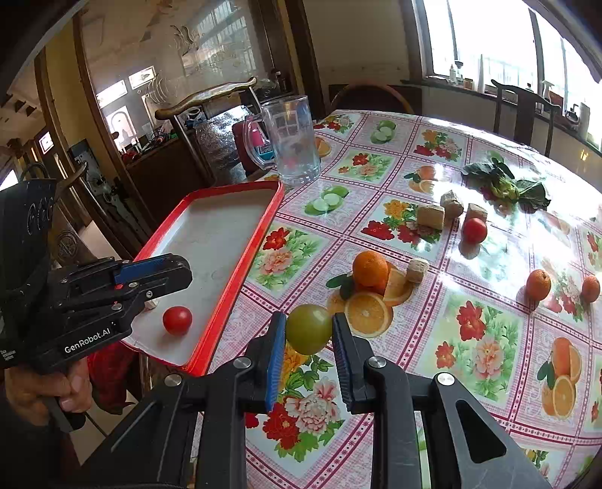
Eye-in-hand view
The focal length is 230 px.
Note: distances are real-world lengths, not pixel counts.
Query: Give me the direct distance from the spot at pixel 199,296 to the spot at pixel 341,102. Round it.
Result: 1.92 metres.
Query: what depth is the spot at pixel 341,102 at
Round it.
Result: 1.57 metres.
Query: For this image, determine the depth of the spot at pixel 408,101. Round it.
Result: 1.25 metres.
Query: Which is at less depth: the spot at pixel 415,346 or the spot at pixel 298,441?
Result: The spot at pixel 298,441.
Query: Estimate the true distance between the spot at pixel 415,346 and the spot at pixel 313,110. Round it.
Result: 1.94 metres.
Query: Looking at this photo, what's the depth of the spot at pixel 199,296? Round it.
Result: 0.25 metres.
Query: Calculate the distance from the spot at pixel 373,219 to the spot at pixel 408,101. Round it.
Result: 1.56 metres.
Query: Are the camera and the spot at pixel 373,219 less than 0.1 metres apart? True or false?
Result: False.
